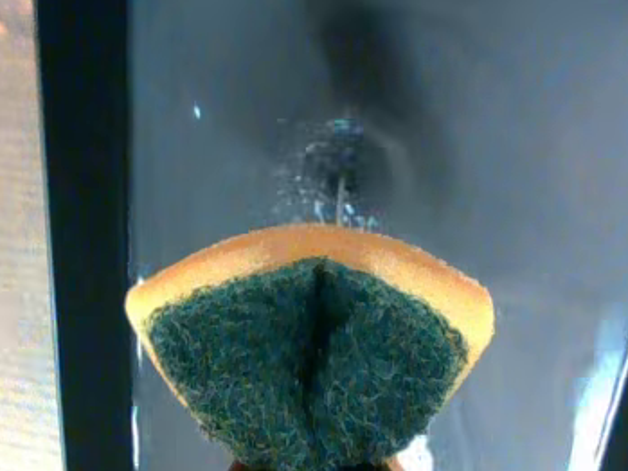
Is the surface at x=99, y=99 nearer the camera than the surface at x=213, y=459, or is it the reverse?
In the depth comparison of the surface at x=99, y=99 and the surface at x=213, y=459, the closer one is the surface at x=99, y=99.
Tell me how far into the scene the surface at x=306, y=182 sits, measured from the camera. Use cm.
The camera sees the surface at x=306, y=182 at a depth of 18.8 cm.
Estimate, in the real 3D scene, the distance from the surface at x=254, y=103 to the surface at x=306, y=182. Use cm.
The distance from the surface at x=254, y=103 to the surface at x=306, y=182 is 3.0 cm.
the depth at the surface at x=254, y=103 (cm)?
The camera is separated from the surface at x=254, y=103 by 18.2 cm.
